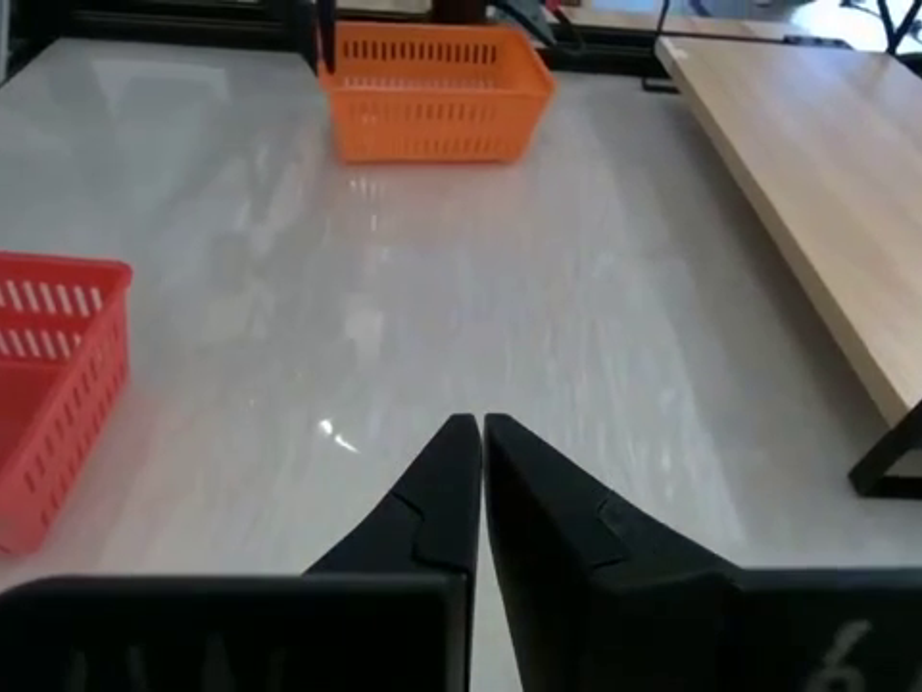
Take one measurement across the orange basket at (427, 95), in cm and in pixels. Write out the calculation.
Physical span: about 14.4 cm
Opposite edges: (327, 91), (552, 91)
Apparent span = 552 - 327 = 225 px
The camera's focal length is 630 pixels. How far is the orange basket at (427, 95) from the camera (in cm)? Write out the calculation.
Distance from the camera = focal length * physical span / apparent span = 630 * 14.4 / 225 = 40.3 cm
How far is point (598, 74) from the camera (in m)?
0.56
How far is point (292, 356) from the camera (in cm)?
29.9
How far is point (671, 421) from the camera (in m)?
0.28
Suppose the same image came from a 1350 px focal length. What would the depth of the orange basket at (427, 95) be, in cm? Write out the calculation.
Distance from the camera = focal length * physical span / apparent span = 1350 * 14.4 / 225 = 86.4 cm
